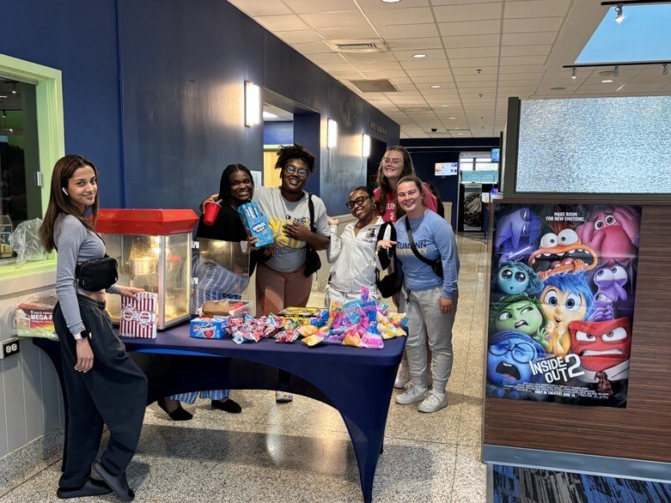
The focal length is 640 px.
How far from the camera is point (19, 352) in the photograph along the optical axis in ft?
9.69

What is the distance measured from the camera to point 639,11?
7361 millimetres

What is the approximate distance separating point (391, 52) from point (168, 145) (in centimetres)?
400

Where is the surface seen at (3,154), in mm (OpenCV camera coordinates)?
(-1614, -473, 3063)

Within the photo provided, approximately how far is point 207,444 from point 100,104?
2.03 m

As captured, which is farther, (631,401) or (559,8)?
(559,8)

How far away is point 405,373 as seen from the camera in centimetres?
453

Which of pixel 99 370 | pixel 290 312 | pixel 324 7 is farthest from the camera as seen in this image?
pixel 324 7

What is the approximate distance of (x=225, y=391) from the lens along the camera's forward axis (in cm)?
336

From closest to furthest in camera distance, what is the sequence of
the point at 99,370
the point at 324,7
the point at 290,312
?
the point at 99,370
the point at 290,312
the point at 324,7

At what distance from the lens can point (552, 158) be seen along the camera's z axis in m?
3.14

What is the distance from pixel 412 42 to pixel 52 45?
184 inches

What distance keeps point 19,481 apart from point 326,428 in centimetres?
165

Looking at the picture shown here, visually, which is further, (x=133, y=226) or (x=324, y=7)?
(x=324, y=7)

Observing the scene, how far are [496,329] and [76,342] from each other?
1.97 metres

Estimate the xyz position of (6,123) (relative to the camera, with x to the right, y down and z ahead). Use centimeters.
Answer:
(-159, -62, 305)

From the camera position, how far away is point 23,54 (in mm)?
3020

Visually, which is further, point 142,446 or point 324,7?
point 324,7

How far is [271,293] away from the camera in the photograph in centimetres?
391

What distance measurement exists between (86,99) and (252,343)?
1.79 m

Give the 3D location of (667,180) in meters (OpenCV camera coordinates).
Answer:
(1.54, -0.33, 3.07)

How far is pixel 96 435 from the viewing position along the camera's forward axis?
2.84 meters

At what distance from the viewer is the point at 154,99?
4.26m
